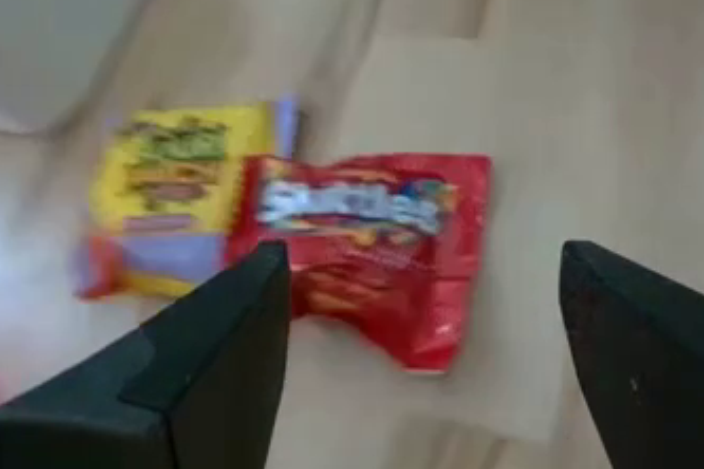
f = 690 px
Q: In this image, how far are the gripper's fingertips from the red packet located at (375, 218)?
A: 3.9 inches.
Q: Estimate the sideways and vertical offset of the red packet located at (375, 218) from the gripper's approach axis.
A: Left: 0.3 inches / down: 1.4 inches.
